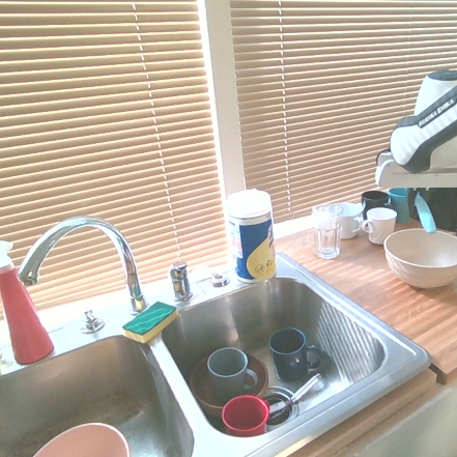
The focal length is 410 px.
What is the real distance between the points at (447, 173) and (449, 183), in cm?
2.9
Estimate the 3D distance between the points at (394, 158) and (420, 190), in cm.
22.6
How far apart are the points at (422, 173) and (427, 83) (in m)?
0.200
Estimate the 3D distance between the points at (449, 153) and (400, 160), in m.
0.077
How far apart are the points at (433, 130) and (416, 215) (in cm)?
37.1
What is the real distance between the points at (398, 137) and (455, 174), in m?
0.249
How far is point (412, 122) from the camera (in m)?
0.652
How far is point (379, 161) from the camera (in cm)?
85.9
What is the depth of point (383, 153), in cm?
84.7
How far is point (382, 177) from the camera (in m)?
0.870
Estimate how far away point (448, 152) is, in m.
0.673
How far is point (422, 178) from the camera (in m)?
0.869
